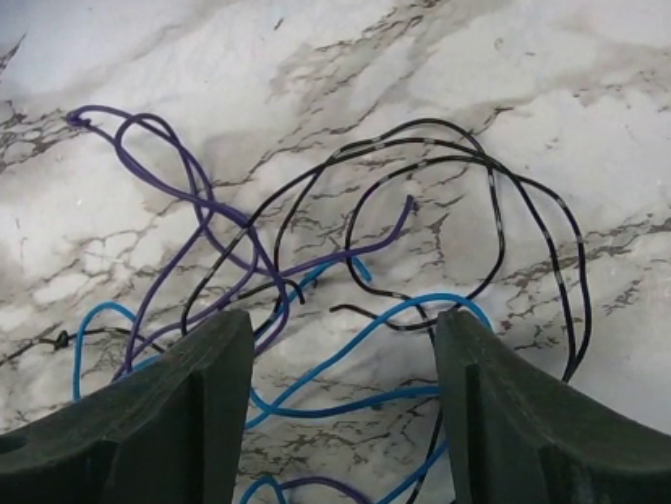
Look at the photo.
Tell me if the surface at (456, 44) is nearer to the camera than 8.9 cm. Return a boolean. False
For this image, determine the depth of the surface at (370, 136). 20.1 cm
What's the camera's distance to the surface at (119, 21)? 24.4 cm
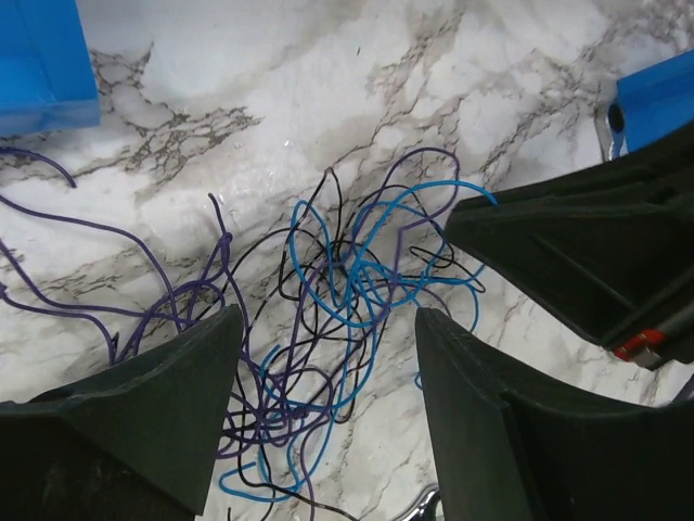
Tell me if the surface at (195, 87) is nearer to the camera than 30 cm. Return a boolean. True
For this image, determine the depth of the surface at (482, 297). 29.9 cm
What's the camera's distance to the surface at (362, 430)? 24.8 cm
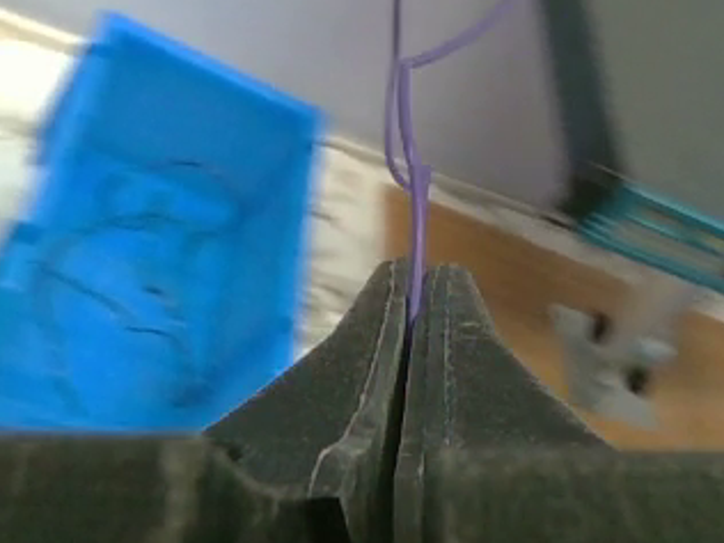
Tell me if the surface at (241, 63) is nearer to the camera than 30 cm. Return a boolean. False
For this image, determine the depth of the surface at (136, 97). 57.9 cm
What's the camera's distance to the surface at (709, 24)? 54.5 cm
